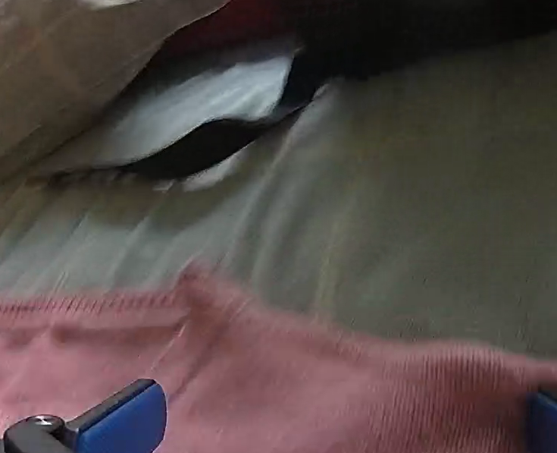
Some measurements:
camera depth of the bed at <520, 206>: 0.200m.
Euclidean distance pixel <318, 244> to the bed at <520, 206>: 0.082m.
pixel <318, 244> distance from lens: 0.229m.
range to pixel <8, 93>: 0.443m.
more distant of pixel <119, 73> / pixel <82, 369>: Pixel <119, 73>.
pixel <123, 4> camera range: 0.394m.
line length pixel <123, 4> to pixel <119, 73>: 0.058m.
